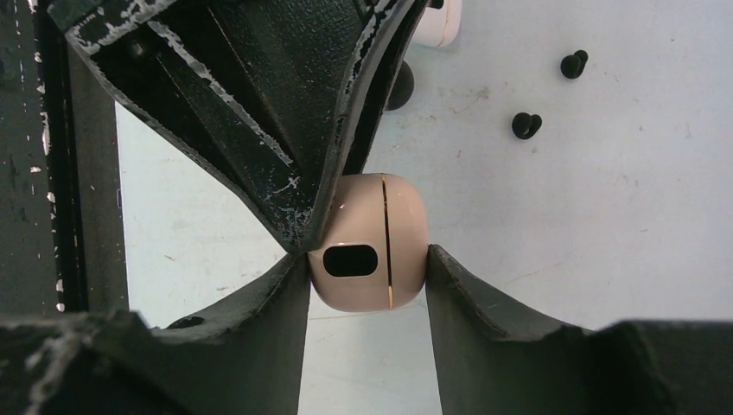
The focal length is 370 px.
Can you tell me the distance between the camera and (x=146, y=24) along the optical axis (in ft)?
0.267

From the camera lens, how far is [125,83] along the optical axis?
86 millimetres

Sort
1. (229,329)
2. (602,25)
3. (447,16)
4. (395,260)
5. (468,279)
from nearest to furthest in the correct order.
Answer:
(229,329) < (468,279) < (395,260) < (447,16) < (602,25)

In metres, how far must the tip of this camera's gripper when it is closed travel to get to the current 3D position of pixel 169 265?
0.163

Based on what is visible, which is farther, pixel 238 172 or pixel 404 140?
pixel 404 140

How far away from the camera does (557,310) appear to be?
35.1 centimetres

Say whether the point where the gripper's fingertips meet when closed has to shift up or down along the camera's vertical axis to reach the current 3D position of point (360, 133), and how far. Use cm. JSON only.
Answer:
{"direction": "up", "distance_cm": 4.4}

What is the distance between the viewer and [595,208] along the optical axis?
0.358m

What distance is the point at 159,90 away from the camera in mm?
92

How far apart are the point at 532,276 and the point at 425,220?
250mm

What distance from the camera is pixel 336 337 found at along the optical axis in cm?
28.4

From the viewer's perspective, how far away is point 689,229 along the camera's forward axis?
403 millimetres

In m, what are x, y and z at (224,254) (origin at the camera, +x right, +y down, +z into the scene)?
(-0.099, 0.032, 0.254)

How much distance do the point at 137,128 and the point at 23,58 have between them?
66 millimetres

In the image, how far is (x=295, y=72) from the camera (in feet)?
0.280

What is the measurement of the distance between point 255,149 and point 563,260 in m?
0.333

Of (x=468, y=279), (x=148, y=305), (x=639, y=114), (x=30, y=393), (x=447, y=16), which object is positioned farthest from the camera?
(x=639, y=114)

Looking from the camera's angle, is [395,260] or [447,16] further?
[447,16]

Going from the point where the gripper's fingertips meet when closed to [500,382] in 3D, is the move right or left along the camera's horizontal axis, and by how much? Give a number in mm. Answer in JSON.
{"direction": "right", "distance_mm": 22}

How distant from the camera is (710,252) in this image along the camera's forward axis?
1.369ft

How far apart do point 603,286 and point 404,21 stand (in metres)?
0.368

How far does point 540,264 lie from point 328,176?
0.977 feet

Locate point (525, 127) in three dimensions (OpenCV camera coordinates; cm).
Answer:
(13.0, -6.8, 31.1)

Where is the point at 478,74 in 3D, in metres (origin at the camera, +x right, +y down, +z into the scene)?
(0.090, -0.110, 0.305)

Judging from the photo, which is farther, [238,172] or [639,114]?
[639,114]

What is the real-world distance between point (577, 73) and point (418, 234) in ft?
0.957

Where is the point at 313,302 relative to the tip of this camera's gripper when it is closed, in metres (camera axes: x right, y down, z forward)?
(-0.041, 0.052, 0.126)
